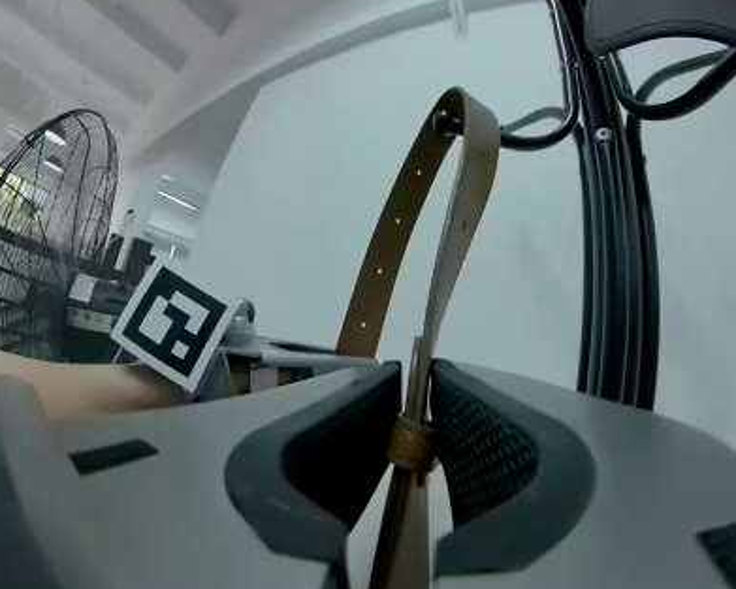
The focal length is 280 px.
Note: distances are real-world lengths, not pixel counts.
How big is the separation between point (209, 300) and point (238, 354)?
0.039 metres

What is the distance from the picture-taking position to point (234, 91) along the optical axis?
125.4 centimetres

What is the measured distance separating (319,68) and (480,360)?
116.1 cm

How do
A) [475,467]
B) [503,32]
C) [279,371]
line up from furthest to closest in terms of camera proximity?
1. [503,32]
2. [279,371]
3. [475,467]

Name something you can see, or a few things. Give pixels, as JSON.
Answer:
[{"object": "strap", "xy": [464, 211]}]

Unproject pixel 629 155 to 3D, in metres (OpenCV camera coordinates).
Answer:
(0.175, -0.084, 0.126)

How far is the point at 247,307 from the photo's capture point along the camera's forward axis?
0.775 ft

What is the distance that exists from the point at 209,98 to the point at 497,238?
6.339 ft

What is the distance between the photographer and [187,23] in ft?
6.609

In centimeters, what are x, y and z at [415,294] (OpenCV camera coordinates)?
(8.6, 0.2, 52.7)

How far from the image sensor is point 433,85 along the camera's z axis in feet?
1.909

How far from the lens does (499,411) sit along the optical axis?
0.075 m

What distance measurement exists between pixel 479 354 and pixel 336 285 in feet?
1.099

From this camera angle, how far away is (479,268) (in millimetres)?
465

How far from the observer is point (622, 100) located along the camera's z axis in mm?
121

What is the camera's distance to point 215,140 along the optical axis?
1.775 meters

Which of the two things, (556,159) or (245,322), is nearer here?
(245,322)

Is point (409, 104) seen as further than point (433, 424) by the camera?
Yes
